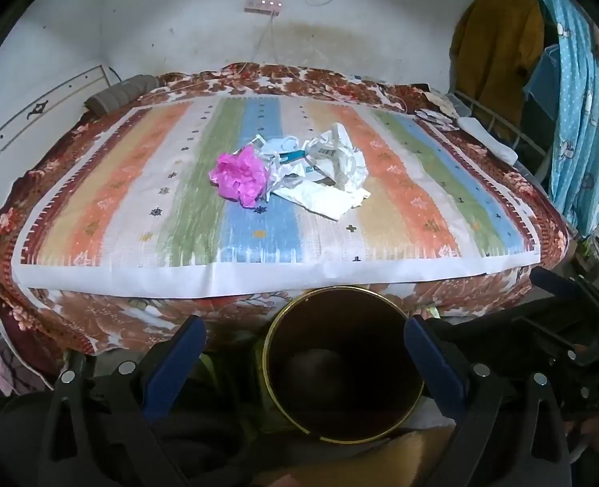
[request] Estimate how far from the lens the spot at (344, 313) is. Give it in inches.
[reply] 16.4
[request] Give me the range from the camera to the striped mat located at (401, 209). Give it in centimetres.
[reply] 44.8
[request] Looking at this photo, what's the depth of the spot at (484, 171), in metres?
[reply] 0.686
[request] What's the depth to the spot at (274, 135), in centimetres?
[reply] 60.9
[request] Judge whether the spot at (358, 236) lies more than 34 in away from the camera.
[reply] No.
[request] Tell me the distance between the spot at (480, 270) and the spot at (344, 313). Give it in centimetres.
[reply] 30.8
